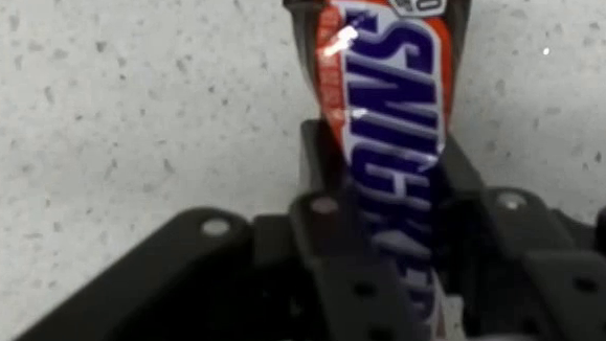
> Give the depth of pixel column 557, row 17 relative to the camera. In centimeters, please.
approx. 19.9 centimeters
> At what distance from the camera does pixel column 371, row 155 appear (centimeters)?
approx. 15.2 centimeters
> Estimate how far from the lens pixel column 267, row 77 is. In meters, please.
approx. 0.199 meters
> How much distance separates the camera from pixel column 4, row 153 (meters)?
approx. 0.202 meters
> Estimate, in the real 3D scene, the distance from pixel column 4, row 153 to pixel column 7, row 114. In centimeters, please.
approx. 1.1 centimeters
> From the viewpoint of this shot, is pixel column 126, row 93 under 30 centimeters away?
yes
